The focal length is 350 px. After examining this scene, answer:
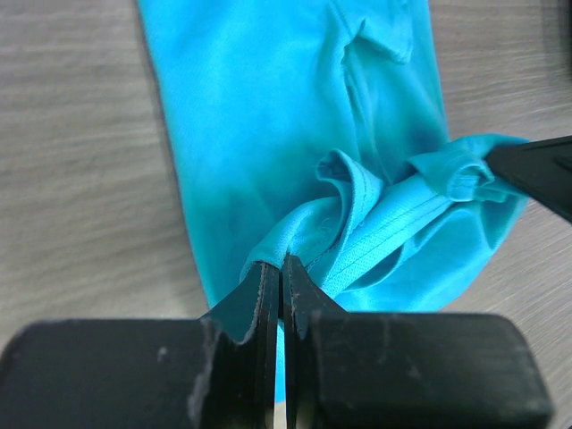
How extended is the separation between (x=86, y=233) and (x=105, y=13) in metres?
0.11

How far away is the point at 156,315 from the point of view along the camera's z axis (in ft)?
0.62

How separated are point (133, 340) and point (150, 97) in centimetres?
17.4

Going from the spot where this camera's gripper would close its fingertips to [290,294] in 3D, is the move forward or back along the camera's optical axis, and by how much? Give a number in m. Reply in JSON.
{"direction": "back", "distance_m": 0.056}

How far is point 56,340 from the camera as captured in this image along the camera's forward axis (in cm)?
3.2

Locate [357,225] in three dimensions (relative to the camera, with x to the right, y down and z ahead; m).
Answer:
(0.034, 0.004, 0.170)

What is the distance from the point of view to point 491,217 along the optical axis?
217 millimetres

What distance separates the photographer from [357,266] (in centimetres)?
16.8

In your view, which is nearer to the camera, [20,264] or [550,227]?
[20,264]

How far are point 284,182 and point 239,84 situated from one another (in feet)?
0.20

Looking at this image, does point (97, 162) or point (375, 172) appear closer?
point (97, 162)

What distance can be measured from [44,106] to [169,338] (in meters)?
0.17

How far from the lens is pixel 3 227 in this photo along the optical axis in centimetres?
15.6

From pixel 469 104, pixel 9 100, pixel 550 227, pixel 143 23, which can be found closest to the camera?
pixel 9 100

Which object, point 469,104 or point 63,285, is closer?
point 63,285

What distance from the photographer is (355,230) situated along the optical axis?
0.17 m

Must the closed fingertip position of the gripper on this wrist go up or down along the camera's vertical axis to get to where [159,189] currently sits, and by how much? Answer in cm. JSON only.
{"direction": "up", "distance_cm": 3.3}

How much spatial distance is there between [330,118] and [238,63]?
63 mm

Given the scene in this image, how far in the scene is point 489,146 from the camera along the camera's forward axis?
212 mm

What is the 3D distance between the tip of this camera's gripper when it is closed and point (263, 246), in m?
0.01

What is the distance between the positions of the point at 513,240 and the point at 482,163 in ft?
0.63

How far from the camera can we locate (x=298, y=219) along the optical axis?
15.7 cm

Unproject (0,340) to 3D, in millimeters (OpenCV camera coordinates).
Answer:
(-130, 56, 158)

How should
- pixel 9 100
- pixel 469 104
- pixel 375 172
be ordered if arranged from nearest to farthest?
pixel 9 100 < pixel 375 172 < pixel 469 104

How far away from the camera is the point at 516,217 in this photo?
0.720 feet

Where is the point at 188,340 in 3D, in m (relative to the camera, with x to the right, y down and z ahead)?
(-0.009, 0.011, 0.032)

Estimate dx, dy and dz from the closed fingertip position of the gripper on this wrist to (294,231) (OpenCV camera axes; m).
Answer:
(0.007, -0.011, 0.004)
